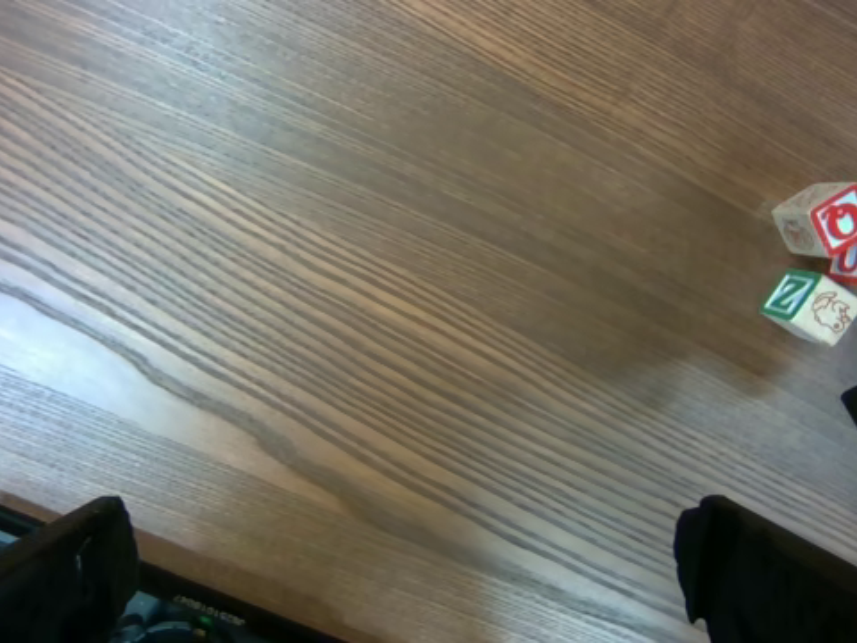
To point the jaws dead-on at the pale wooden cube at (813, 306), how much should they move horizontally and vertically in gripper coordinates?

The alignment correction needed for the pale wooden cube at (813, 306) in the tool frame is 8.4 inches to the right and 2.2 inches down.

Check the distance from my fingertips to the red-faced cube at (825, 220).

The fingertips are 12.2 inches from the red-faced cube at (825, 220).

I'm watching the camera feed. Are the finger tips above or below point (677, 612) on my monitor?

In the photo, the finger tips are above point (677, 612).

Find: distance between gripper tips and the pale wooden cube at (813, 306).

Around 12.0 inches to the pale wooden cube at (813, 306).

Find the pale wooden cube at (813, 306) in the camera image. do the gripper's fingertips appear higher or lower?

In the camera image, the gripper's fingertips appear lower than the pale wooden cube at (813, 306).

